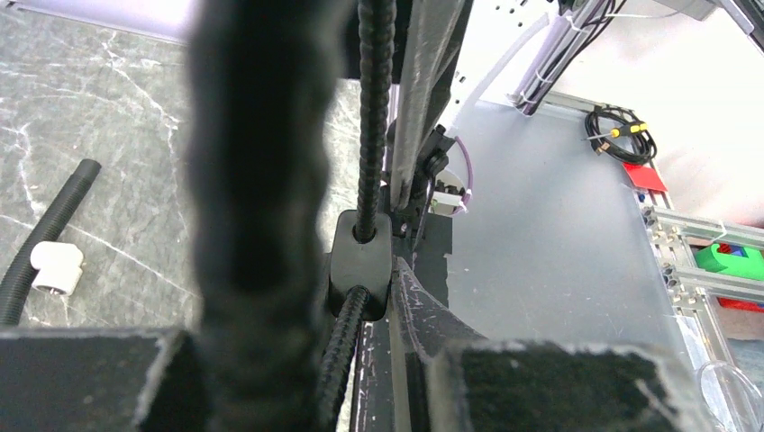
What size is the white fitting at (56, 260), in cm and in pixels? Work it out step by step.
Real span ≈ 6.0 cm
Opposite edges: (54, 293), (58, 242)
Span in pixels = √((58 − 54)² + (293 − 242)²) = 51 px
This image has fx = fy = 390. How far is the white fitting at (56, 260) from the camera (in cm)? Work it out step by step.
Distance = focal length × real span ÷ span in pixels = 390 × 6.0 ÷ 51 = 45.9 cm
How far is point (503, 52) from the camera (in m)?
0.452
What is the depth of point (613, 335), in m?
0.576
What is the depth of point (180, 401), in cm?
3.2
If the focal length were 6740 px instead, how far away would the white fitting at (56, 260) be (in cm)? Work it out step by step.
Distance = focal length × real span ÷ span in pixels = 6740 × 6.0 ÷ 51 = 792.9 cm
